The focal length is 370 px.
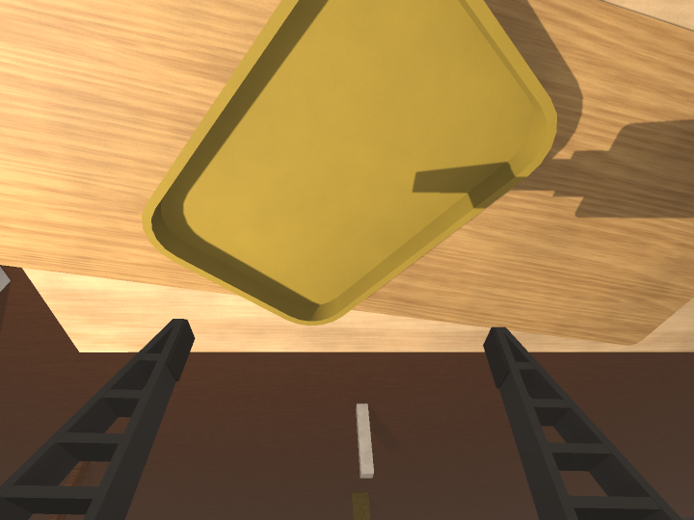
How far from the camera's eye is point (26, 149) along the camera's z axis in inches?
7.60

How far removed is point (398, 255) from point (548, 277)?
121 mm

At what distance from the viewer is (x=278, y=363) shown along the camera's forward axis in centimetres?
186.8

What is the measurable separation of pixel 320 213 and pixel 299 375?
1.849 meters

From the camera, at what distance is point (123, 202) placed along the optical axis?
0.216 m

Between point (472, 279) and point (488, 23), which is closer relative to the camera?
point (488, 23)

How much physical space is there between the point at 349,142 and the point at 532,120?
0.314 feet

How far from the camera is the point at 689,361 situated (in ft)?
6.641

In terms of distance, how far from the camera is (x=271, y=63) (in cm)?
16.9

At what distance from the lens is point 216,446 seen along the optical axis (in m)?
2.446

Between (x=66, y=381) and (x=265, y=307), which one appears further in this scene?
(x=66, y=381)

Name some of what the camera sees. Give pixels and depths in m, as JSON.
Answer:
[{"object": "tray", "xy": [350, 150], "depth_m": 0.198}]

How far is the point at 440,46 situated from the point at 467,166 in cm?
6.4

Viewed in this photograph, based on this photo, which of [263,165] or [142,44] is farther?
[263,165]

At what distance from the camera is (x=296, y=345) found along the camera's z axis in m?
0.313

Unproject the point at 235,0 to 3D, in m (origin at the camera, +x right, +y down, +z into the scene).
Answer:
(-0.047, -0.110, 0.156)

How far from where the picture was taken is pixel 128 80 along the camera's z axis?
0.570 feet

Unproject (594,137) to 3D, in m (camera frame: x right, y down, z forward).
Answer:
(0.136, -0.067, 0.202)
